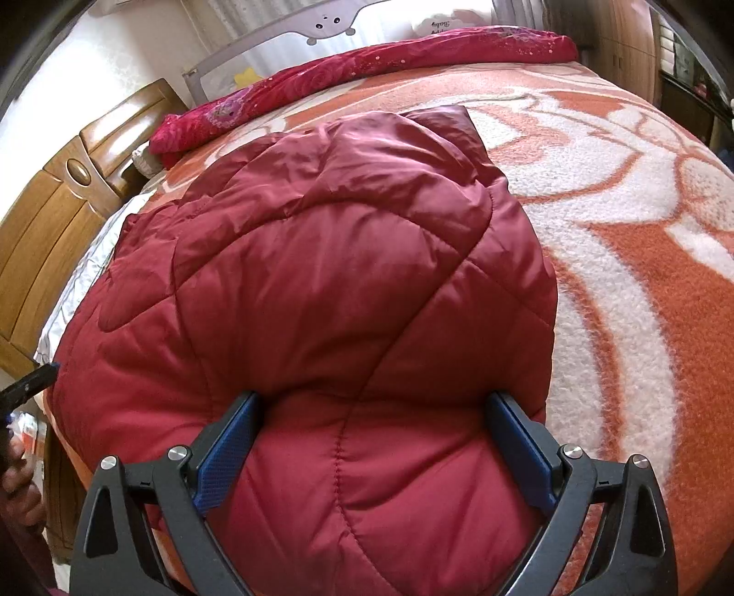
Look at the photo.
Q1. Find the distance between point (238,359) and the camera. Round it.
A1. 11 centimetres

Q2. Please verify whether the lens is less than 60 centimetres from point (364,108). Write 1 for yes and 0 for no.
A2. 1

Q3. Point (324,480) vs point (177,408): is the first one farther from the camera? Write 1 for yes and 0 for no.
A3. 0

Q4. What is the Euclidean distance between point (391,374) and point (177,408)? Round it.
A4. 11 centimetres

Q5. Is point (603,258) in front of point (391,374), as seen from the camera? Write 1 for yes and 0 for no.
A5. 0

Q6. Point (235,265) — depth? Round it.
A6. 11 centimetres

